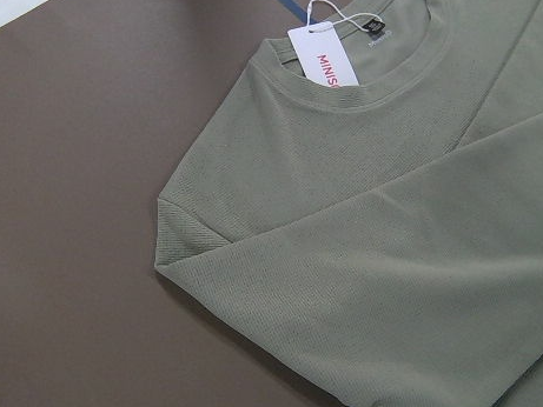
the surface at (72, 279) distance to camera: 0.370 m.
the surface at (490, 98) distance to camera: 0.453 m.
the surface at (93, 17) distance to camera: 0.461 m.
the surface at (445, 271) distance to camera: 0.385 m.
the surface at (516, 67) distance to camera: 0.469 m.
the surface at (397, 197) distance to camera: 0.409 m.
